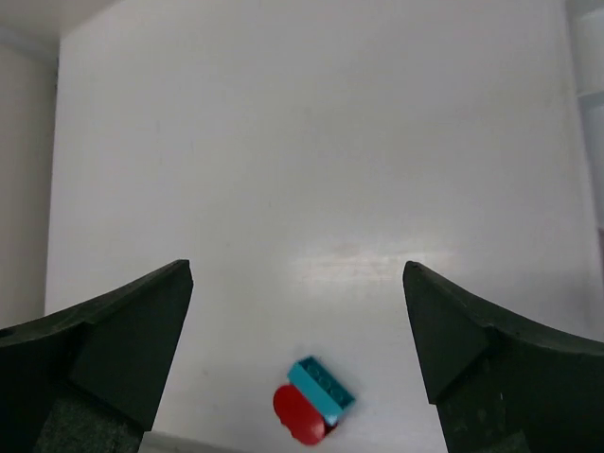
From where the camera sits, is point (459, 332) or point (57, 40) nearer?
point (459, 332)

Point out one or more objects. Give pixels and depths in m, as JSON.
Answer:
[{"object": "cyan brick", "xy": [321, 384], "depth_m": 0.358}]

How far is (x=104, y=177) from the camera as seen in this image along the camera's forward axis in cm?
60.6

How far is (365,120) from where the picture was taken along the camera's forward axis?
384 mm

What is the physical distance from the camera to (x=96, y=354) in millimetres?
87

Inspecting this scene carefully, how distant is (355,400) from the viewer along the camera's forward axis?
356 millimetres

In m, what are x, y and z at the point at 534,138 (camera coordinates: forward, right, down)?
(0.304, 0.195, -0.074)

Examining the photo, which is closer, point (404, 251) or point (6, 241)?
point (404, 251)

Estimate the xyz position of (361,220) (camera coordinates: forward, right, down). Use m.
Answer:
(0.374, 0.060, -0.006)

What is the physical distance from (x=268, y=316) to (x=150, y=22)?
50.7 cm

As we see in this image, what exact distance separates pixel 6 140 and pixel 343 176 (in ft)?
2.251

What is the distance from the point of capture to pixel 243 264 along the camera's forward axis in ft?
1.454

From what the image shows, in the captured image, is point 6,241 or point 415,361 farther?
point 6,241

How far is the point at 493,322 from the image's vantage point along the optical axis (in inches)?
3.33

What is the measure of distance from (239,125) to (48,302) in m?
0.478

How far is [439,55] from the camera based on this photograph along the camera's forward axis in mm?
351

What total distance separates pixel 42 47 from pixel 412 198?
0.812 m

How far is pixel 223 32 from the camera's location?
0.504 meters
